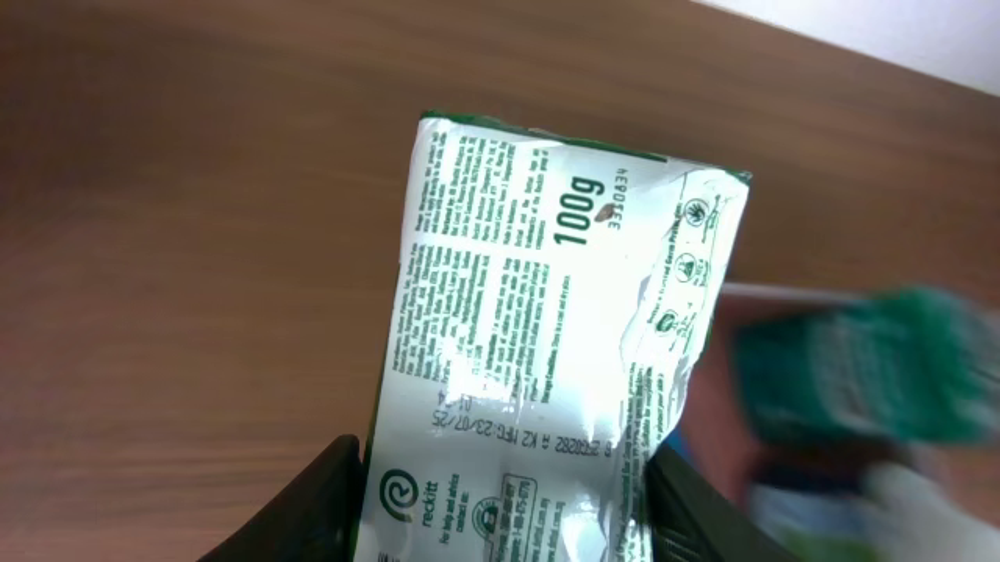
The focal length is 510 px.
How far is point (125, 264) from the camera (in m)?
0.26
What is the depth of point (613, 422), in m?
0.08
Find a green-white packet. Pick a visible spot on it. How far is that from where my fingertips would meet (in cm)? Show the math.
Where the fingertips would meet: at (497, 461), depth: about 9.5 cm
Green-white packet: at (571, 233), depth: about 8.3 cm
Forward = object depth - fingertip depth = 8.3 - 9.5 = -1.2 cm
Right of the fingertips: about 1.2 cm
Down from the fingertips: about -4.2 cm
Straight-line distance = sqrt(forward^2 + right^2 + down^2) = sqrt((-1.2)^2 + 1.2^2 + (-4.2)^2) = 4.5 cm
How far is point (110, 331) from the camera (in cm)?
24.8
